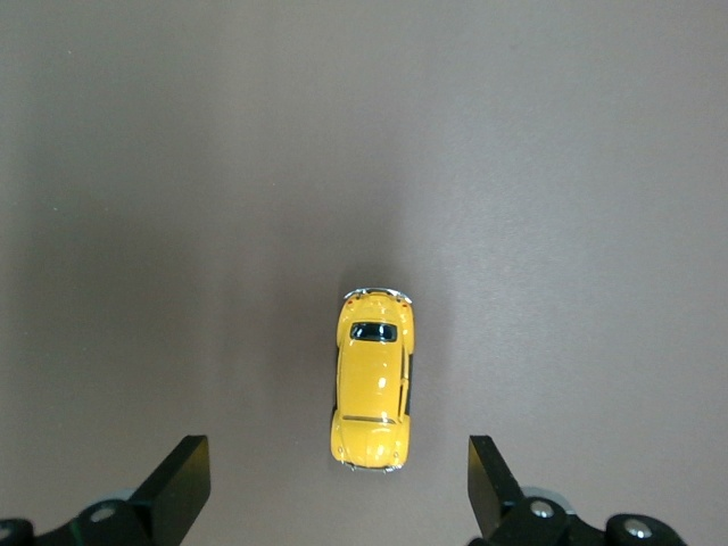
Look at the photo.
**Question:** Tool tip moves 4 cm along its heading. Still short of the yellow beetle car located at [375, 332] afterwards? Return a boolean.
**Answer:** true

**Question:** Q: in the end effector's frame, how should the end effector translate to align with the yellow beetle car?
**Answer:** Move 1.5 cm right and 2.4 cm up to align with the yellow beetle car.

